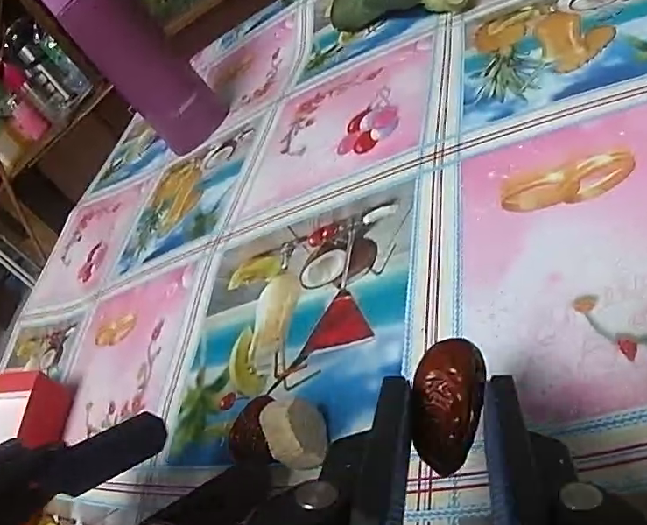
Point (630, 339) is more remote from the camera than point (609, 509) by 0.066m.
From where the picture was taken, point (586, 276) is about 0.153m away.
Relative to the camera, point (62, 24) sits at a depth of 0.370m.
